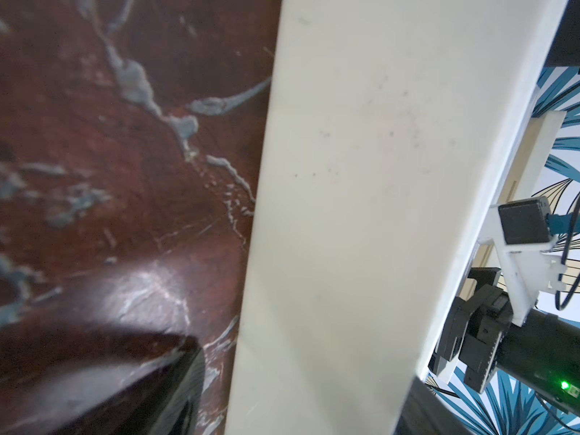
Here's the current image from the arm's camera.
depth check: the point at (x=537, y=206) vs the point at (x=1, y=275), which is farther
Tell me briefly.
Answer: The point at (x=537, y=206) is further.
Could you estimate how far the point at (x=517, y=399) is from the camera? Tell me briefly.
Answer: Approximately 589 mm.
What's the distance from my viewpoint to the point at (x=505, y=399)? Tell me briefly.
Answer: That's 604 mm.
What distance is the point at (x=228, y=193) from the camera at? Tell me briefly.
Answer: Its depth is about 85 mm.
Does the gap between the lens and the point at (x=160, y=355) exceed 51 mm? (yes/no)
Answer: yes
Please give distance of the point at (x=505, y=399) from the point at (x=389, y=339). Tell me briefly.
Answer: Just about 832 mm.
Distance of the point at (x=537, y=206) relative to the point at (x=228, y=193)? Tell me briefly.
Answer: I get 229 mm.
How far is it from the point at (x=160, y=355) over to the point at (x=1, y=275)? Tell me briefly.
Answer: Roughly 50 mm in a straight line.
